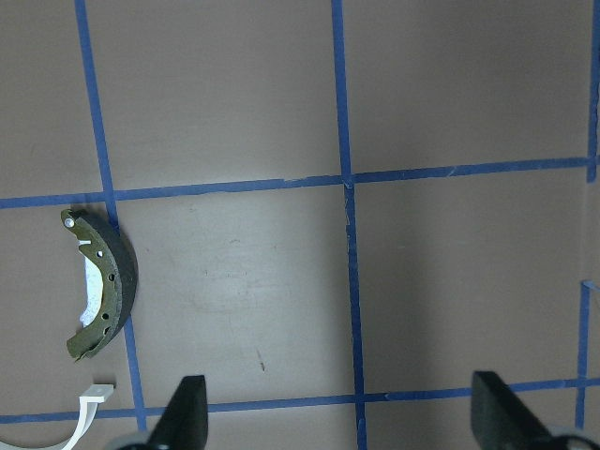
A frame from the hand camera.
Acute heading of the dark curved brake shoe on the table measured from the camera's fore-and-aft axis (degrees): 0
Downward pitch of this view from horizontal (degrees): 77
